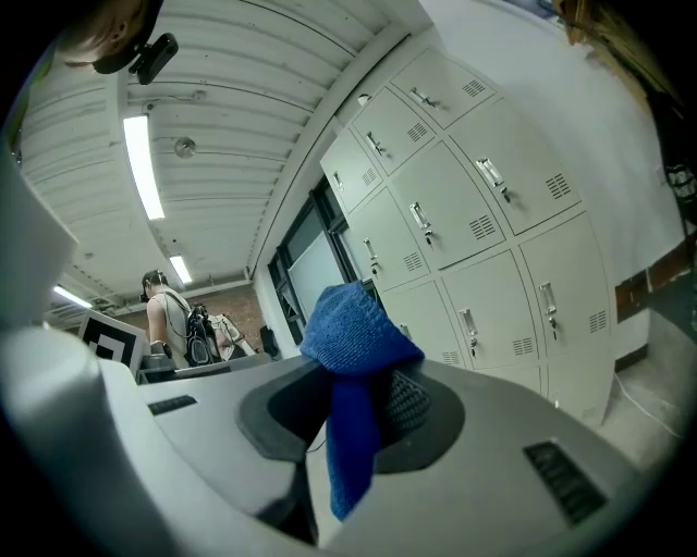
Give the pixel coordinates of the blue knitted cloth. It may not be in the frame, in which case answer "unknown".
x=351, y=338
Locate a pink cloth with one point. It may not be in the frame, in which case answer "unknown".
unknown
